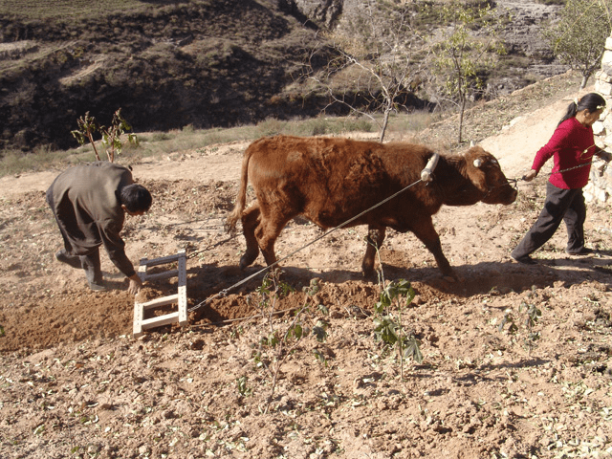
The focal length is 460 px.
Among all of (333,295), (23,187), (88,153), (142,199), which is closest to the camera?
(142,199)

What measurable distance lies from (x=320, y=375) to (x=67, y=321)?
8.92 feet

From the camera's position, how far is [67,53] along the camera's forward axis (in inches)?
1011

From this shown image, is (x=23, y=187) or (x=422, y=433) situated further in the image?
(x=23, y=187)

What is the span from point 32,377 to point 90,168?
1997mm

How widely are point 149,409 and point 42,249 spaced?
12.9 feet

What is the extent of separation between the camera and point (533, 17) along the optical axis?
30.1 m

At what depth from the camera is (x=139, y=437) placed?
10.6ft

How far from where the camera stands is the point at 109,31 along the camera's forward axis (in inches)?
1106

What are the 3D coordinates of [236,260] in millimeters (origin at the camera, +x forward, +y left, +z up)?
(6059, 910, -408)

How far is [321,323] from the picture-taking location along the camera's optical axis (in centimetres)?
375

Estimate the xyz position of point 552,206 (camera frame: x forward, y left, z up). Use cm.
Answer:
(508, -271, 26)

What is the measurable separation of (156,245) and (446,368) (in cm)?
430

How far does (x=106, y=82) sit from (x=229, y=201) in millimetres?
21052

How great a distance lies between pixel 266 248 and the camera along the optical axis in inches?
207

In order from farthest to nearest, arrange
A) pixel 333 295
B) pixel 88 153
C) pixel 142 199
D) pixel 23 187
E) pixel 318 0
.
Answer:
pixel 318 0 → pixel 88 153 → pixel 23 187 → pixel 333 295 → pixel 142 199

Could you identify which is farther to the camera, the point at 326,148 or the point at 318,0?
the point at 318,0

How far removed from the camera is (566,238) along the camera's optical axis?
20.1 feet

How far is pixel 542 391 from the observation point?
11.2 feet

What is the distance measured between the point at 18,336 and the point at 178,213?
3.30m

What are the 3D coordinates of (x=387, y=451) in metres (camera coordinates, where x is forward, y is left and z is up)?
(2.96, -0.53, -1.43)

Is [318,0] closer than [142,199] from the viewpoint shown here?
No

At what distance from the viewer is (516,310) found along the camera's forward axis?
4520 mm
